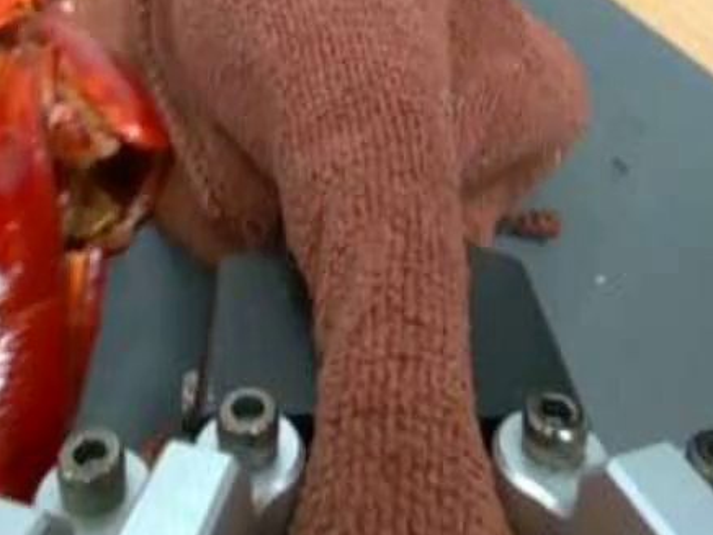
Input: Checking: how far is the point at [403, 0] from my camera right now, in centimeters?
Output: The camera is 12.7 cm from the point at [403, 0].
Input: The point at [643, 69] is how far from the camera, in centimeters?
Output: 28.3 cm or so.
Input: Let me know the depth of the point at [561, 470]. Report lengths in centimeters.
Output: 9.2 cm from the camera.
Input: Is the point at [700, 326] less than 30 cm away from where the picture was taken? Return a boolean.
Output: True
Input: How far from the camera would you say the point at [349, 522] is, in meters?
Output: Roughly 0.083 m.
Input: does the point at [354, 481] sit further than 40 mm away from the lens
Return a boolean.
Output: True
